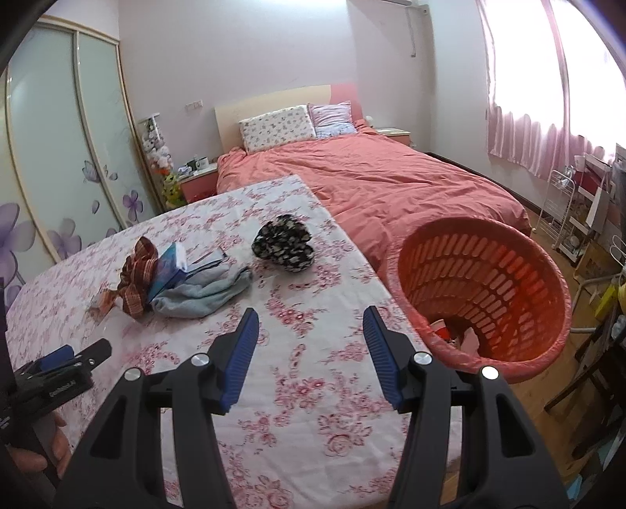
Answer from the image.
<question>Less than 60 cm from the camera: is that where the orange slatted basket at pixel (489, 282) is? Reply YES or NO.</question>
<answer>YES</answer>
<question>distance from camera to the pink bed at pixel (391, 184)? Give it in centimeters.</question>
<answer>approx. 107.3 cm</answer>
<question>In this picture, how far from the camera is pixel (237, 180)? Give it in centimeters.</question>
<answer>approx. 143.7 cm</answer>
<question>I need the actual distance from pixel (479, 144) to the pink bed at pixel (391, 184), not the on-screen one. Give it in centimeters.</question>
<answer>approx. 197.9 cm</answer>
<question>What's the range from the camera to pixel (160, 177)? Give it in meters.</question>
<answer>approx. 2.021 m</answer>
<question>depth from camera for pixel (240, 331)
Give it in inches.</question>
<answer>approx. 3.6 in</answer>
